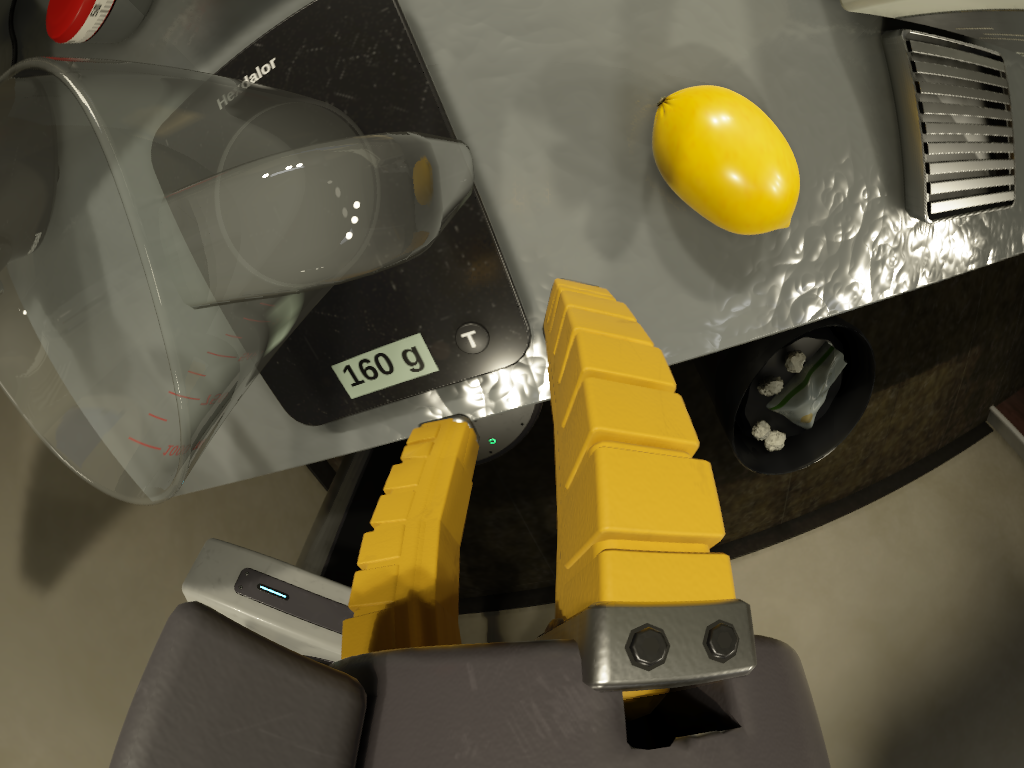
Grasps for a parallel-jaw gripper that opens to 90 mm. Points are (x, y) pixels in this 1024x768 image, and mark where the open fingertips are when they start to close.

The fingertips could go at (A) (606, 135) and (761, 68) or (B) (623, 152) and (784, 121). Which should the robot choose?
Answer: B

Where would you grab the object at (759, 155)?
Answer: [[686, 65], [742, 248]]

